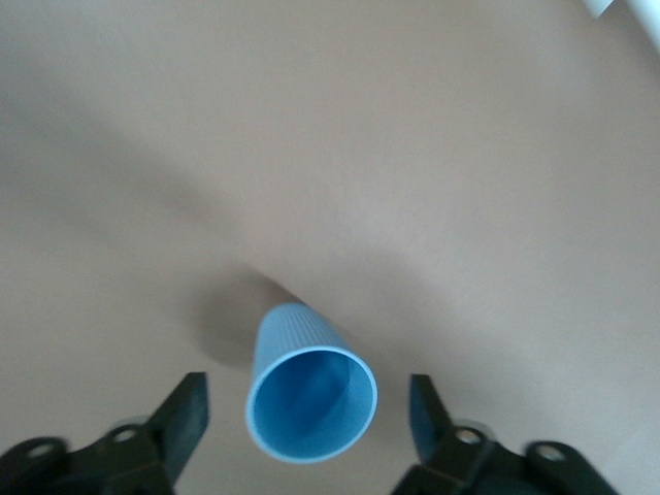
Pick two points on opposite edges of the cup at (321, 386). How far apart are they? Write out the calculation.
True size ≈ 6.8 cm
Endpoints: (253, 375), (377, 395)
Size in the image = √((377 − 253)² + (395 − 375)²) = 126 px
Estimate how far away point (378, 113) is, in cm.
30.2
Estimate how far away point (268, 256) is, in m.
0.309
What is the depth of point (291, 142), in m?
0.292
